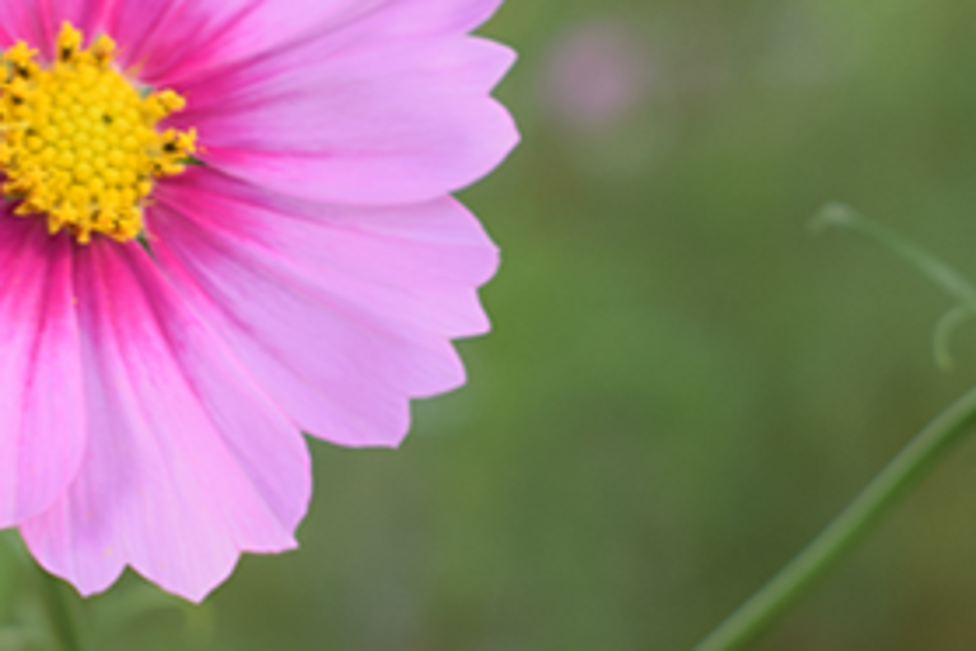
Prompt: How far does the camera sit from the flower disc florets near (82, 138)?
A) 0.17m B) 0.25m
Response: A)

